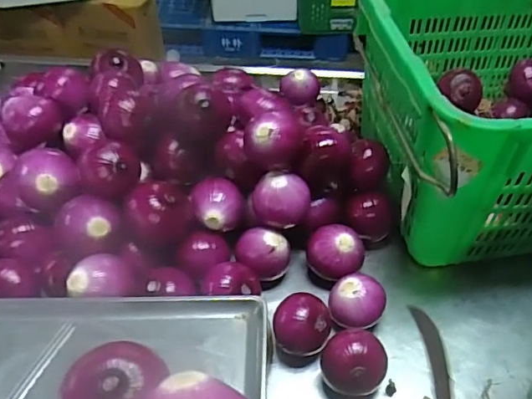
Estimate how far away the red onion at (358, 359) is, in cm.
62.3
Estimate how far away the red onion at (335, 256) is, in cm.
73.7
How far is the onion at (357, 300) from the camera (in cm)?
68.8
